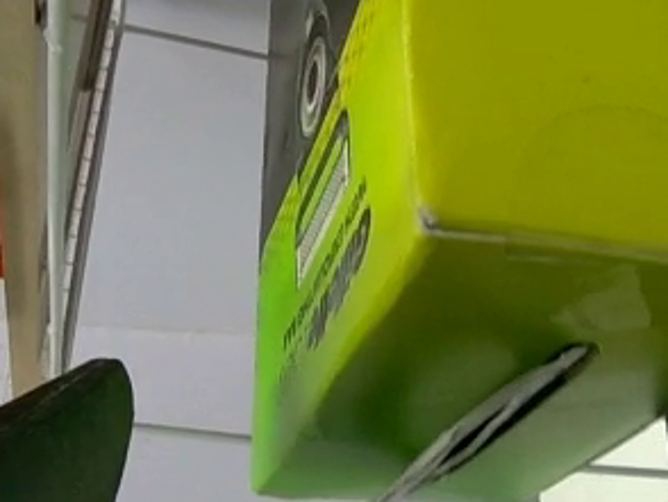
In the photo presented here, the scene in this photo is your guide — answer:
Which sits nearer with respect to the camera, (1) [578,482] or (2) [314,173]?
(2) [314,173]

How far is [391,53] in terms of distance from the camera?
0.329 ft

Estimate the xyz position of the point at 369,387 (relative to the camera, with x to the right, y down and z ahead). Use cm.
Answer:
(0.5, 1.8, 11.6)

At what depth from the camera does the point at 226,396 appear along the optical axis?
0.81 metres

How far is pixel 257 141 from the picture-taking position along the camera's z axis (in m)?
0.54

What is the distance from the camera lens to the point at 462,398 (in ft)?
0.39

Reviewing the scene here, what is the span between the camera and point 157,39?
44.3 centimetres

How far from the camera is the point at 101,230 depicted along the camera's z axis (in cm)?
64.7

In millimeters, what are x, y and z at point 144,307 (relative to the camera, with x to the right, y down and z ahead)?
(-159, 48, 768)

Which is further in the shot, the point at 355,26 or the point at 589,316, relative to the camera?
the point at 355,26

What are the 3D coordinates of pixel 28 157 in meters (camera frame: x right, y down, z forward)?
(-0.062, -0.019, 0.186)

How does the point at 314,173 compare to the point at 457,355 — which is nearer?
the point at 457,355

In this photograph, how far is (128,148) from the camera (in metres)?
0.55

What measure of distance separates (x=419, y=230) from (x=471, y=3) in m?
0.03

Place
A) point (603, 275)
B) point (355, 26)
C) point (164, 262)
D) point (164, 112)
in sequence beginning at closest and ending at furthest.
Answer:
point (603, 275), point (355, 26), point (164, 112), point (164, 262)

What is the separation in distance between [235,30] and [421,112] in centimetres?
36.7

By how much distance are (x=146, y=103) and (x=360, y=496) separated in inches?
15.00

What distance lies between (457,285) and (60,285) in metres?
0.17

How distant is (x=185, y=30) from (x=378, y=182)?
0.36 meters

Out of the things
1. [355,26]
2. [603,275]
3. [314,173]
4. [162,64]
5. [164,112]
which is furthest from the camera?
[164,112]

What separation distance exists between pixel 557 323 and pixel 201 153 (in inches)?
18.40

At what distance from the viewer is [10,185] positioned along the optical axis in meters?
0.20

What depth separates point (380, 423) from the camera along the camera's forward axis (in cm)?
12.7
